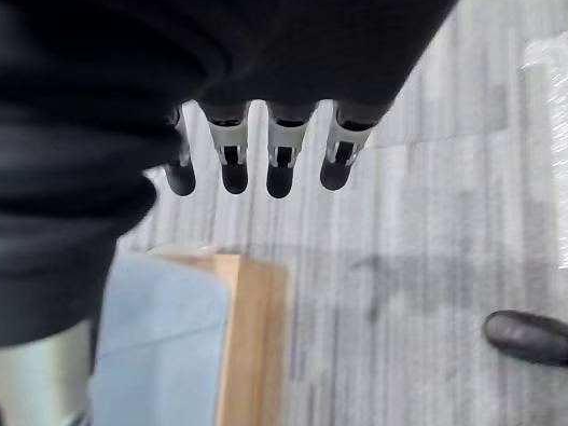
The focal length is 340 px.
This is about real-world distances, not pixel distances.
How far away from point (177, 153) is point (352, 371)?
71.6 cm

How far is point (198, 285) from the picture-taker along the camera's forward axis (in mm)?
440

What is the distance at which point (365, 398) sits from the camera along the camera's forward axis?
671 millimetres

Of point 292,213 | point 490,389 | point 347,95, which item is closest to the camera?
point 347,95

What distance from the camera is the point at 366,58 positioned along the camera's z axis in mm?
84

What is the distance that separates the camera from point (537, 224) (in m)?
0.593

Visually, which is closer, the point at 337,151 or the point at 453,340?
the point at 337,151

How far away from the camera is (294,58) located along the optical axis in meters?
0.081

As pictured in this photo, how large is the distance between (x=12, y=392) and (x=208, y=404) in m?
0.466

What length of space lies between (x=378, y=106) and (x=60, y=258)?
0.097 m

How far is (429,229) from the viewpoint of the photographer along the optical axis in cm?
66.3

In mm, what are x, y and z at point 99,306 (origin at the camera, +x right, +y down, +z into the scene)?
(-43, 22, 75)

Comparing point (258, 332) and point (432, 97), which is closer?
point (258, 332)

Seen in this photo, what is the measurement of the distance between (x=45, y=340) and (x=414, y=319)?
2.222 feet

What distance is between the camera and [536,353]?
0.519 metres

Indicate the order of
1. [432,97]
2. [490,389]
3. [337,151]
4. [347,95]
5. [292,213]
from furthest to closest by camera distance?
[292,213] → [432,97] → [490,389] → [337,151] → [347,95]

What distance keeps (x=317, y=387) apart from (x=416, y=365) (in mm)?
204

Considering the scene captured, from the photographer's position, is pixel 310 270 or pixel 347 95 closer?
pixel 347 95

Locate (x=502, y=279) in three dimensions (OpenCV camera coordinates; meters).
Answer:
(0.361, 0.112, 0.604)

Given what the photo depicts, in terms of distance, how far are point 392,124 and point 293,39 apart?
69.2 cm

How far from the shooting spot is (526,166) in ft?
1.995

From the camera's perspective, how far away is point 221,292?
0.489 m

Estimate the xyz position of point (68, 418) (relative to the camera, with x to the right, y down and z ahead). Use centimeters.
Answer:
(-5.4, 5.1, 7.9)
